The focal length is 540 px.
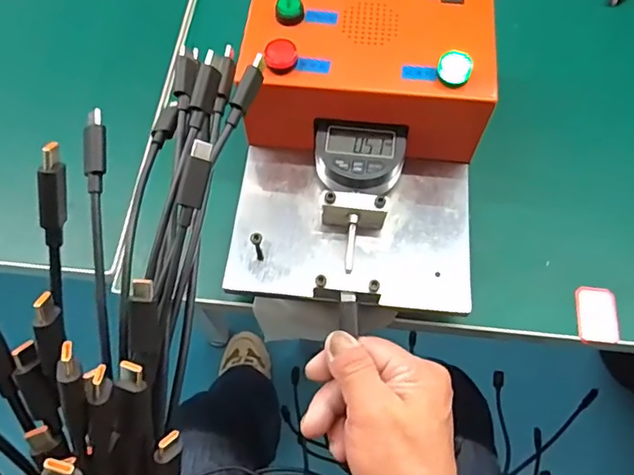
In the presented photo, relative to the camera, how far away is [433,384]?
272 mm

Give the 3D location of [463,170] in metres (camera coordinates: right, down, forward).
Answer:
(0.099, -0.045, 0.360)

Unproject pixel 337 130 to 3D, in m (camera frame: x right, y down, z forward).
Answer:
(0.013, -0.067, 0.335)

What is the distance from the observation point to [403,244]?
337 millimetres

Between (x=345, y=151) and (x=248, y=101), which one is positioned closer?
(x=248, y=101)

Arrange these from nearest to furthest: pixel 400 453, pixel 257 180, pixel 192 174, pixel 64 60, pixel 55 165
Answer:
pixel 55 165 → pixel 192 174 → pixel 400 453 → pixel 257 180 → pixel 64 60

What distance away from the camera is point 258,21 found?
32.7 cm

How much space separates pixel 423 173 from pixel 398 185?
21mm

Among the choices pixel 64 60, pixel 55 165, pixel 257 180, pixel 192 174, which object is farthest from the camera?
pixel 64 60

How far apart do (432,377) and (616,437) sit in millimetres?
1003

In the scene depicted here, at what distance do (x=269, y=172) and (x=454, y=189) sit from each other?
0.404ft

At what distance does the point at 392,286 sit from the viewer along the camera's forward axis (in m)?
0.325

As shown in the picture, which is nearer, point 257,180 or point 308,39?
point 308,39

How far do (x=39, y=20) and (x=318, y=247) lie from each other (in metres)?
1.279

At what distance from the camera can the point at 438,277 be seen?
0.328 metres

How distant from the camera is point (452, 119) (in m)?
0.320

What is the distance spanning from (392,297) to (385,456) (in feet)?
0.318

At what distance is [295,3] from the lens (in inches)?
12.61

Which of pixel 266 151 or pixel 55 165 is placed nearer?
pixel 55 165

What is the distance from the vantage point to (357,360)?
28.0cm

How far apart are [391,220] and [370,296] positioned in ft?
0.184

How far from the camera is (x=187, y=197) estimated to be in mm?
213

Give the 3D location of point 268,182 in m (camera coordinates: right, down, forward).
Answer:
(-0.032, -0.037, 0.357)
